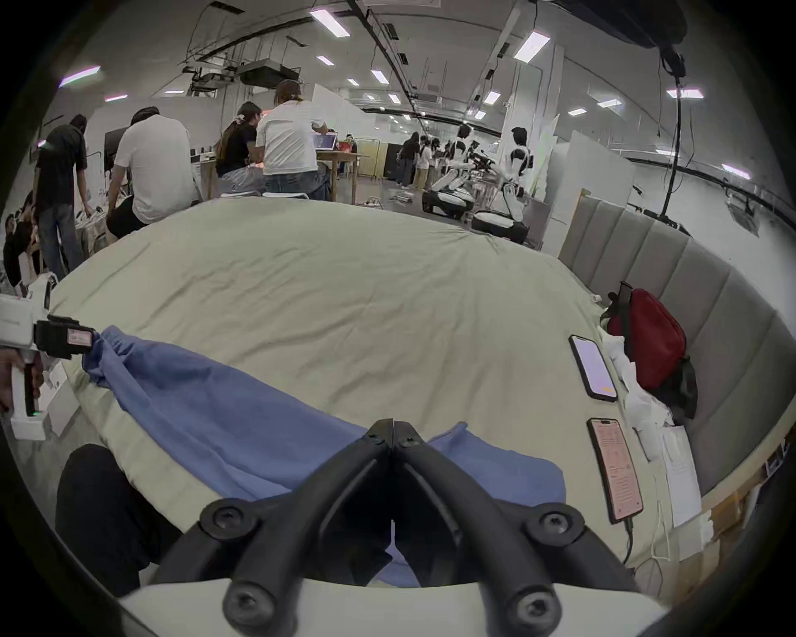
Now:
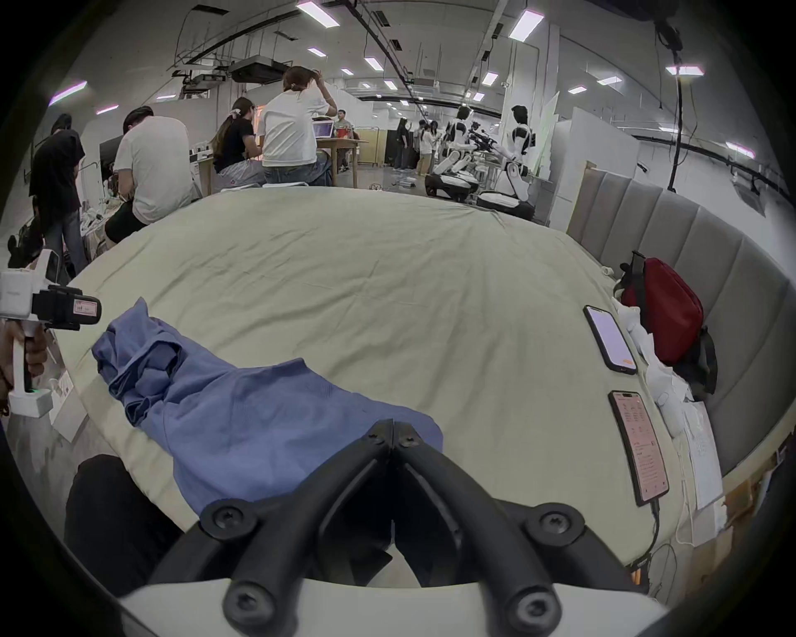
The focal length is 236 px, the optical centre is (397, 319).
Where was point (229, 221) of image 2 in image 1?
[230, 232]
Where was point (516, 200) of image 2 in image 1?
[511, 221]
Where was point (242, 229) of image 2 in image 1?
[243, 242]
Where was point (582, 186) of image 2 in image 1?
[576, 211]
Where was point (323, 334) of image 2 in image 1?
[324, 360]
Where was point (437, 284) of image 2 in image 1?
[432, 312]
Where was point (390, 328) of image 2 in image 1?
[387, 356]
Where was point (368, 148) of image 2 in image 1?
[368, 160]
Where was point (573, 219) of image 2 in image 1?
[566, 243]
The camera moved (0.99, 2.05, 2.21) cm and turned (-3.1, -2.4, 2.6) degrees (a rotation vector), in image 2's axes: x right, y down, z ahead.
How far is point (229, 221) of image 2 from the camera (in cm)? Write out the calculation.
Match in image 1: (230, 232)
Lens distortion: too large to triangulate
Estimated depth ≈ 56.5 cm
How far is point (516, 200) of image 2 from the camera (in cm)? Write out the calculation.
Match in image 1: (511, 221)
Lens distortion: too large to triangulate
Estimated depth ≈ 234.2 cm
